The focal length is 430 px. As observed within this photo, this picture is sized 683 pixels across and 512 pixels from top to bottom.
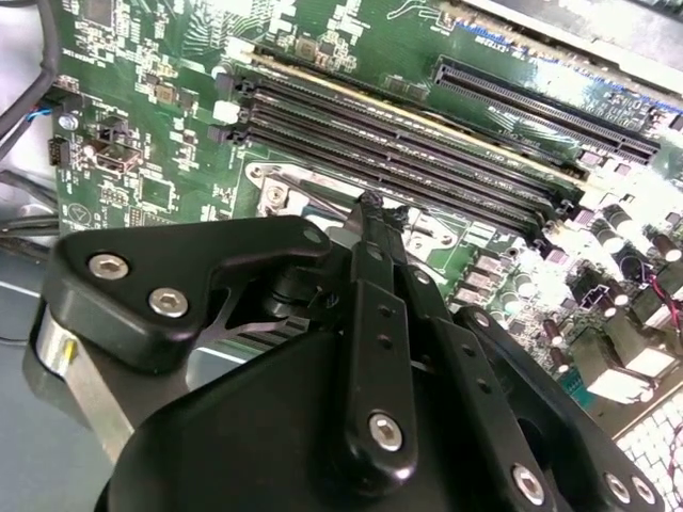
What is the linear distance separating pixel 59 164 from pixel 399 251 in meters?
0.17

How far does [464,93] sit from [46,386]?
15.2 cm

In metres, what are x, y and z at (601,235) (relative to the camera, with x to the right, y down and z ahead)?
(0.117, -0.008, 0.188)

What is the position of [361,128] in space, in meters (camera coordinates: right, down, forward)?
(0.009, -0.051, 0.172)

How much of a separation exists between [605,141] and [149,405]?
0.17 meters

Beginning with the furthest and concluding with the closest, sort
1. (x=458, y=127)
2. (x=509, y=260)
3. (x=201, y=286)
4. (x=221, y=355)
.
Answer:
(x=221, y=355) > (x=509, y=260) > (x=458, y=127) > (x=201, y=286)

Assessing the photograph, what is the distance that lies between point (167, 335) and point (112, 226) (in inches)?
7.16

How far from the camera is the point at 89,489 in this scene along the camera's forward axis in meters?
0.18

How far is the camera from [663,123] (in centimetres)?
16.1

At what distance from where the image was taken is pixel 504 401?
0.08 m

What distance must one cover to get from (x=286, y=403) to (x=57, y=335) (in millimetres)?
42

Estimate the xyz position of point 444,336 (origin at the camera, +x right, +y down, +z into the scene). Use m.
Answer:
(0.023, 0.018, 0.094)

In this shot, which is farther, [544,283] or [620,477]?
[544,283]

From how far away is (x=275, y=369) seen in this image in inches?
2.90

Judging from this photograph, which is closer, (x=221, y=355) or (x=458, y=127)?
(x=458, y=127)

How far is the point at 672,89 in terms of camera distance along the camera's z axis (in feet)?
0.30

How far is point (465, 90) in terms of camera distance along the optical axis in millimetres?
154

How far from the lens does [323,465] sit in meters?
0.06

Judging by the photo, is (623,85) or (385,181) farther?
(385,181)

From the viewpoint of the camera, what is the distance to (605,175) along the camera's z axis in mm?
175

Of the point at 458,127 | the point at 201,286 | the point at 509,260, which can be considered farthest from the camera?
the point at 509,260

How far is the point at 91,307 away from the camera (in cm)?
6.7
